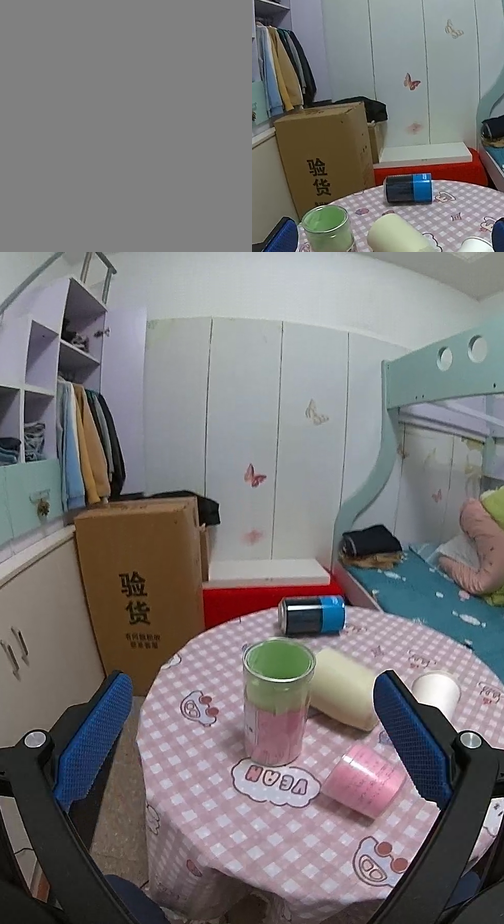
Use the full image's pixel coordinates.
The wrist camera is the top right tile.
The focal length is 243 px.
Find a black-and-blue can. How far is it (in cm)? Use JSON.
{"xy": [408, 188], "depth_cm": 55.4}
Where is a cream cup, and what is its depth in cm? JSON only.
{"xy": [403, 246], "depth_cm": 35.3}
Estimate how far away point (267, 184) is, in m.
1.13
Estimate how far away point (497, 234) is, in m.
0.10
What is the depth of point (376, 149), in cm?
162.1
